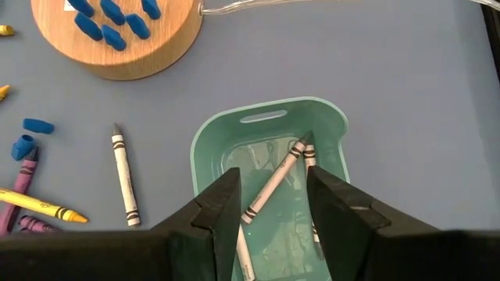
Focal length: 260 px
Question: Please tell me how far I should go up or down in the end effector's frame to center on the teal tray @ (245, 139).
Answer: Down 0.021 meters

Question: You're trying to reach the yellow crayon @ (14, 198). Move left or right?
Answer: Left

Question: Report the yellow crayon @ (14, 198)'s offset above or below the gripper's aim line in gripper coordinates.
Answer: Down 0.062 meters

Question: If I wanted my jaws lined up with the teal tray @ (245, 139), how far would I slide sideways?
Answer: Left 0.014 meters

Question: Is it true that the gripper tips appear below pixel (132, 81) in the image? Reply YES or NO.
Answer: YES

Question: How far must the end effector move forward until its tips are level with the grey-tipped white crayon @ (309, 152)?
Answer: ~0.102 meters

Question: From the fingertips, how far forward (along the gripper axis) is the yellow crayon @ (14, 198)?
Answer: ~0.081 meters

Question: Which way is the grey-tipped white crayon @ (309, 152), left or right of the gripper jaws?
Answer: Right

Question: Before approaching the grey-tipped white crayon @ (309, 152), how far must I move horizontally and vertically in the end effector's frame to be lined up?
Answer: Right 0.040 meters, down 0.029 meters

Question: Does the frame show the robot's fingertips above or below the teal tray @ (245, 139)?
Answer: Below

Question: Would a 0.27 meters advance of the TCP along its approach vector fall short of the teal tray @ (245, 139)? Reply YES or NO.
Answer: NO

